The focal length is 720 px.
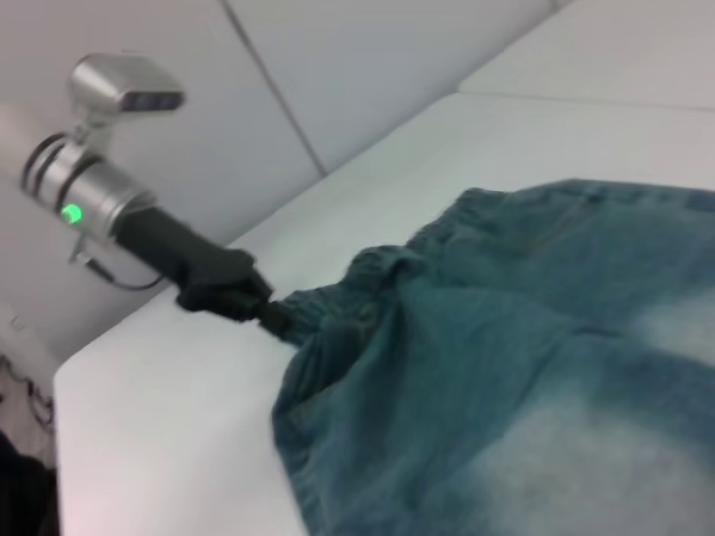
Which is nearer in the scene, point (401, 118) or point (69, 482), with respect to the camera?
point (69, 482)

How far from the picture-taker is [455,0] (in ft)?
3.071

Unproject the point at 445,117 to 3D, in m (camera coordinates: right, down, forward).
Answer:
(0.111, -0.190, 0.911)

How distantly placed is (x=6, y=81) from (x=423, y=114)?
1.633 feet

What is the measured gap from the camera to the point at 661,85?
0.676 metres

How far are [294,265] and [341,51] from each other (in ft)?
0.980

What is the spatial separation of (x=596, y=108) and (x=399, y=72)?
0.312m

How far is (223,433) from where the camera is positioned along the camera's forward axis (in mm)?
572

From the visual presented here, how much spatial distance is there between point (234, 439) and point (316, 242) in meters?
0.286

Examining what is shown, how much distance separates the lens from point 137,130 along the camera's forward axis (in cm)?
83.2

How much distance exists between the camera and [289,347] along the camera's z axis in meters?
0.631

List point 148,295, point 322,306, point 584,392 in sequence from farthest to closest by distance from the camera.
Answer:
point 148,295 > point 322,306 > point 584,392

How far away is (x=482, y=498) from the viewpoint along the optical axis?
1.261ft

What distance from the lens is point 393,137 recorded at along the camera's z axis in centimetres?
95.3

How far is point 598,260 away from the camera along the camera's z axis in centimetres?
50.0

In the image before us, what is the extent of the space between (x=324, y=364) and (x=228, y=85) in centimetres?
43.6

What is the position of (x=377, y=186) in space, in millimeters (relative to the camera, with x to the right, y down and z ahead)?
(24, -94, 835)

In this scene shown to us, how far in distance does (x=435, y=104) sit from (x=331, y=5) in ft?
0.640

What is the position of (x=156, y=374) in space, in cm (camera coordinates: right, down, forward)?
(-20.0, 10.6, 72.5)

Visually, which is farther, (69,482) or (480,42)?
(480,42)

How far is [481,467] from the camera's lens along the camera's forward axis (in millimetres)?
402

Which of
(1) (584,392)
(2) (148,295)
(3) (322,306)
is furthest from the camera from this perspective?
(2) (148,295)

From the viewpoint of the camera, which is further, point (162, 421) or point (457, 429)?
point (162, 421)
